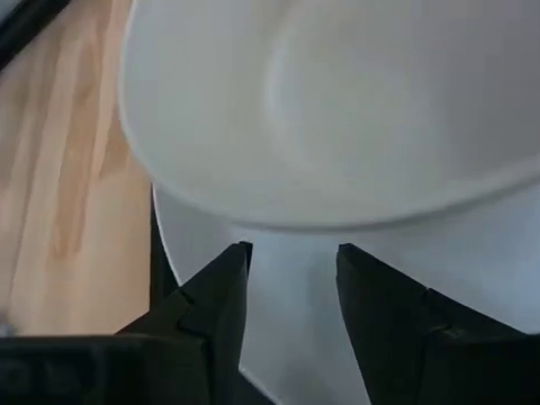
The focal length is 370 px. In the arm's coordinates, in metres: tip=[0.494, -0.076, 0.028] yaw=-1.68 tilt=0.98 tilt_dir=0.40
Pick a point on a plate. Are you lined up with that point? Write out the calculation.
Plate: pixel (470, 294)
Going straight down, the gripper lands at: (330, 276)
Offset right in the picture: about 0.040 m
Offset up in the picture: about -0.010 m
Picture right, in the arm's axes = (cos(yaw), sin(yaw)) = (cos(-1.68), sin(-1.68)) = (-0.109, -0.994)
Picture up, in the arm's axes = (-sin(yaw), cos(yaw)) = (0.994, -0.109)
Move = offset right * picture right + offset up * picture up = 0.040 * (-0.109, -0.994) + (-0.010) * (0.994, -0.109) = (-0.014, -0.039) m
Target = tip + move = (0.494, -0.076) + (-0.014, -0.039) = (0.480, -0.115) m
Length of the move = sqrt((-0.014)^2 + (-0.039)^2) = 0.041 m
Lined up (within 0.02 m)? 0.041 >= 0.02, so no
